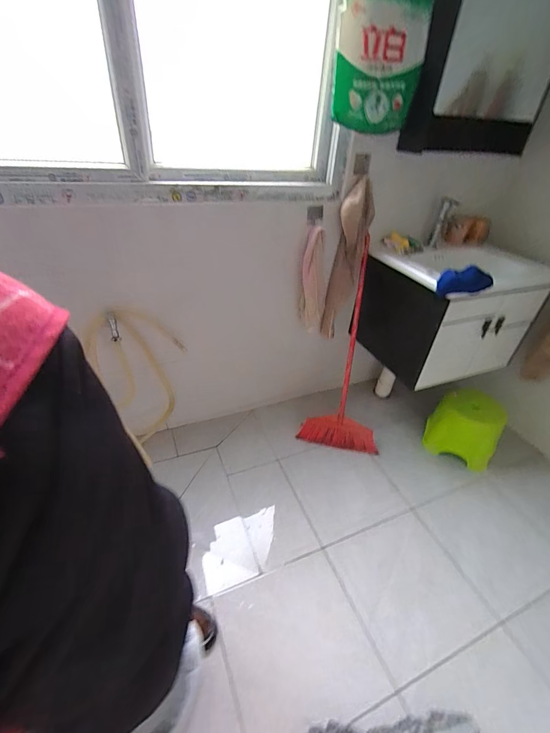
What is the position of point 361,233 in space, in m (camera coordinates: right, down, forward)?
(0.333, -0.511, 1.298)

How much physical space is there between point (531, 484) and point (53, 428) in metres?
1.77

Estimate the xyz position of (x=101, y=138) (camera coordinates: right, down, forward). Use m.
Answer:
(-0.519, -0.682, 1.009)

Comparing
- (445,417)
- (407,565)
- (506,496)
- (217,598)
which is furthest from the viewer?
(445,417)

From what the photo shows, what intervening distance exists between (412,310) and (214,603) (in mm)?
1337

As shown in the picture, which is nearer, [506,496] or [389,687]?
[389,687]

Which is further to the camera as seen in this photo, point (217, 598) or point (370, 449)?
point (370, 449)

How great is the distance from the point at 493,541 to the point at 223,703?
0.98 m

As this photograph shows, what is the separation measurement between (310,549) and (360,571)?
0.17 m

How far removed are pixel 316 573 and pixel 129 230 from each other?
1.25 meters

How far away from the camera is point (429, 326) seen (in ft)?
4.96

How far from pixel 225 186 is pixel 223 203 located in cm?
5.1

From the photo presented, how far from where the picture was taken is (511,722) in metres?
0.82

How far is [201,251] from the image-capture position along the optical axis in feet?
4.21

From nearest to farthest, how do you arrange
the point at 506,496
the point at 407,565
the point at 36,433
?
the point at 36,433 → the point at 407,565 → the point at 506,496

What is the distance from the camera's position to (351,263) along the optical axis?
1396 millimetres

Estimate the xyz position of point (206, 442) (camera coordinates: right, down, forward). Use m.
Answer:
(-0.297, 0.331, 1.459)

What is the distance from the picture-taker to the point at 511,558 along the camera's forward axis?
3.743 feet

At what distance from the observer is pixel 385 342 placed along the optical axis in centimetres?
168.2

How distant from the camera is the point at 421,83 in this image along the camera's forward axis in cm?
107.6

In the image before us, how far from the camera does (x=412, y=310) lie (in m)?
1.51

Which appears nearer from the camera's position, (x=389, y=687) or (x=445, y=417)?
(x=389, y=687)

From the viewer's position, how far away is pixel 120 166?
954 mm
